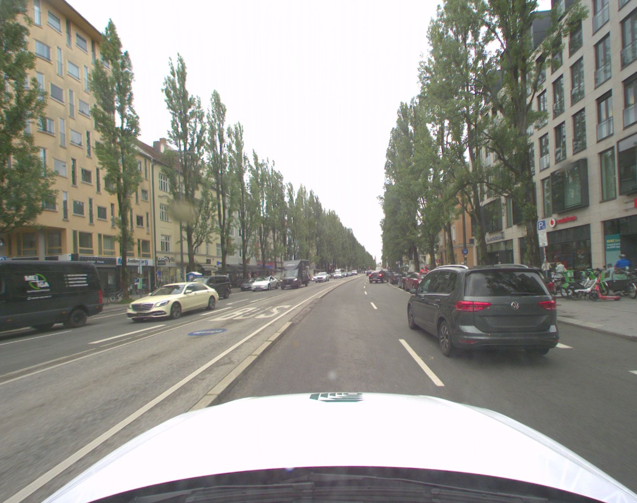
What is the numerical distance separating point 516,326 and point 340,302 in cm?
1194

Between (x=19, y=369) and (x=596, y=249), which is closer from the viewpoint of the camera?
(x=19, y=369)

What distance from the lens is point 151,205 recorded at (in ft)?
127

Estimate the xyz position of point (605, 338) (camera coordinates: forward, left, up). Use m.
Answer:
(6.55, -6.18, -1.84)

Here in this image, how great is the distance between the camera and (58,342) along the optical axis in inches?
370

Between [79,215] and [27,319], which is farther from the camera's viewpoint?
[79,215]

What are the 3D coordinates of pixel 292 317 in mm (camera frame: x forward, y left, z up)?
(10520, 831, -2148)

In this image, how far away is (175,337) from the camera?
320 inches

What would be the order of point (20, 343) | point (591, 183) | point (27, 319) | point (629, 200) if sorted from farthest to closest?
point (591, 183) > point (629, 200) > point (27, 319) > point (20, 343)

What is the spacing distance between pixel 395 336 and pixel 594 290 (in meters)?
9.98

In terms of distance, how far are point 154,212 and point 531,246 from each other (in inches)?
1506

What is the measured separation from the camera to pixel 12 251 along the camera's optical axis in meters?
29.2

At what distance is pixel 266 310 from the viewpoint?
1344 centimetres

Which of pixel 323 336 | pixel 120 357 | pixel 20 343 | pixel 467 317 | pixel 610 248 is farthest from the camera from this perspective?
pixel 610 248

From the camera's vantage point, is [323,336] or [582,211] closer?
[323,336]

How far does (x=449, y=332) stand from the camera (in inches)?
213

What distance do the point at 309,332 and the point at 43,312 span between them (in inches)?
402

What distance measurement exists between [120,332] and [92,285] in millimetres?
4575

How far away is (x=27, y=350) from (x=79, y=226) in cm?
2554

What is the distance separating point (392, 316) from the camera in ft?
35.3

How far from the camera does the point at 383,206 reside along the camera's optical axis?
5765 centimetres

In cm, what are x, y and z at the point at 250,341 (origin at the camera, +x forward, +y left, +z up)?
(687, 143, -191)

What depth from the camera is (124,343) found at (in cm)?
767
